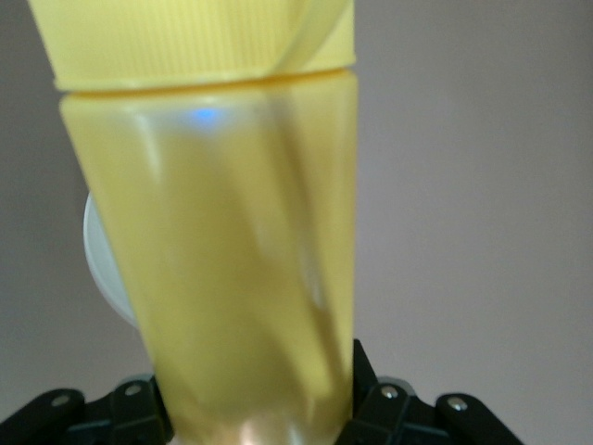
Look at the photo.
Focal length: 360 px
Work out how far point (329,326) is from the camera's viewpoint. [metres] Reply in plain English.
Along the camera's viewing axis, point (329,326) is 0.097 metres out.
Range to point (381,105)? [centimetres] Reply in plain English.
Along the camera's viewing axis, point (381,105) is 33.8 centimetres out.
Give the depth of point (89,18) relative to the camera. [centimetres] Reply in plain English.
From the lens, point (89,18) is about 6.3 centimetres away.
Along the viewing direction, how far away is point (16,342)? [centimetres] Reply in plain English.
The depth of point (16,342) is 33.9 centimetres.
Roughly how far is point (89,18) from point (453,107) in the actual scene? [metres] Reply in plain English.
Measured point to point, point (89,18) and point (453,107) are 0.349 metres apart.
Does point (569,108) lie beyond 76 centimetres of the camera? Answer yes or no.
no
